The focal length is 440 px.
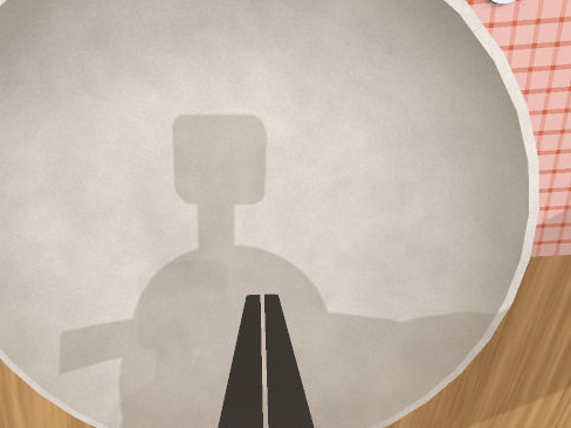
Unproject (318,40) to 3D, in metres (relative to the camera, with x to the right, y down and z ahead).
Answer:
(0.011, -0.059, 0.151)

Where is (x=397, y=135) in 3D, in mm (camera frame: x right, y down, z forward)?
(41, -29, 167)

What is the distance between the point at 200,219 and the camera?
0.187 m

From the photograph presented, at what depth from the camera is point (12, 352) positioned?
159 millimetres

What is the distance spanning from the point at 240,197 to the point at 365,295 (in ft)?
0.229

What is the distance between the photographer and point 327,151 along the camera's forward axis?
17.8 cm

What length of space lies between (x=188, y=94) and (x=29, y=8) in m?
0.059

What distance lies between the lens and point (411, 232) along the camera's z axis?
0.596 feet

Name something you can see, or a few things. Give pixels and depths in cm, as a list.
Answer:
- bowl [229,177]: 18.0 cm

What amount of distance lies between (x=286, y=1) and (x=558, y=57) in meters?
0.107

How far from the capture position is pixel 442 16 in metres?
0.124

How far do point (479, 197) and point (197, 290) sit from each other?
0.123 metres

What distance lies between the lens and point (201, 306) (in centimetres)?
20.3

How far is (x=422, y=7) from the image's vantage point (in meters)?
0.125

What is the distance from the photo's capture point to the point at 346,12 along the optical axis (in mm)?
139
